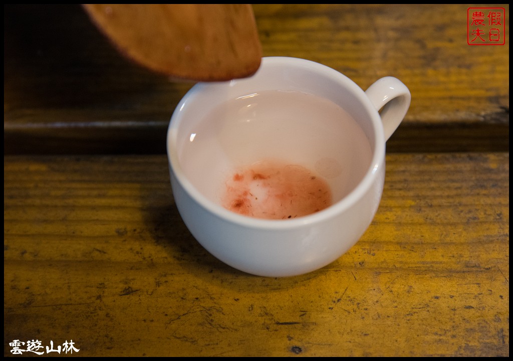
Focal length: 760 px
### How far from the camera would you say the wooden spatula is?
27.7 cm from the camera.

### Seen from the camera, which is farther off, the spot at pixel (417, 146) or the white ceramic cup?
Probably the spot at pixel (417, 146).

### Looking at this photo, what's the depth of the spot at pixel (237, 158)?
About 36.8 cm from the camera.

### Give the depth of the spot at pixel (45, 132) relative to the camera.
Looks like 39.0 cm.

### Tell me how far into the scene the spot at pixel (251, 285) sits, measured from the camera.
I'd estimate 33.3 cm.

